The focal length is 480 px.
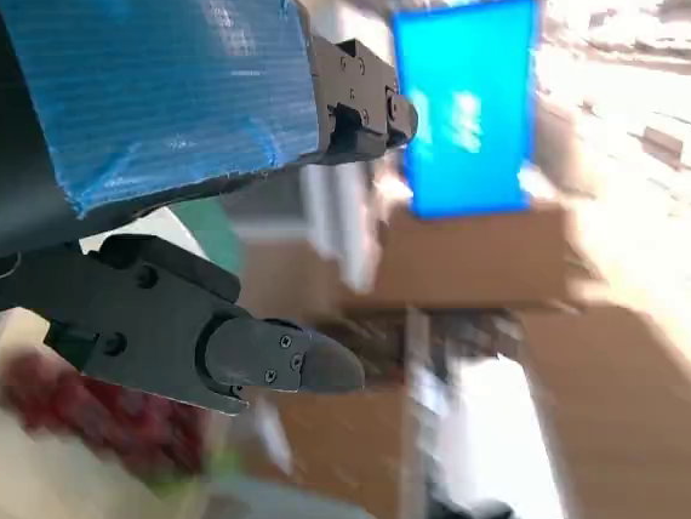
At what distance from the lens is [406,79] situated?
1.293 metres

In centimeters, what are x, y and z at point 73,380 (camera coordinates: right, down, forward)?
(-15.9, 7.1, 27.1)

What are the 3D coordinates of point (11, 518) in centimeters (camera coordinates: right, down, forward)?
(-18.1, 14.0, 24.7)

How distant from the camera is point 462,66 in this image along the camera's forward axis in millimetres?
1255

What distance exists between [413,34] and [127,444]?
119.5 cm

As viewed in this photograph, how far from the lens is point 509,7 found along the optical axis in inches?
45.79

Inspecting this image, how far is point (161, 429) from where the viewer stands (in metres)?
0.311

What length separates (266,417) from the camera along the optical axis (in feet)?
3.258

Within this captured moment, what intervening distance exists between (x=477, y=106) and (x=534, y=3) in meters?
0.267

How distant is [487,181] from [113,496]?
131.7cm

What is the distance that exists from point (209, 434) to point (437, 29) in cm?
115.9

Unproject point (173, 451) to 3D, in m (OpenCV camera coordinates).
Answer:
(-0.123, 0.138, 0.333)

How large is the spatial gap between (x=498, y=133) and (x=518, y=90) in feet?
0.410

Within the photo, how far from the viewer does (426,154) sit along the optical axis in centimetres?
141.4

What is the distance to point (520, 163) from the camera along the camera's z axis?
1386mm

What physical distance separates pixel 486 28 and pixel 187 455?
120.8 centimetres

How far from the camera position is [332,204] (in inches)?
53.13

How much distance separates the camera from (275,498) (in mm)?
1051
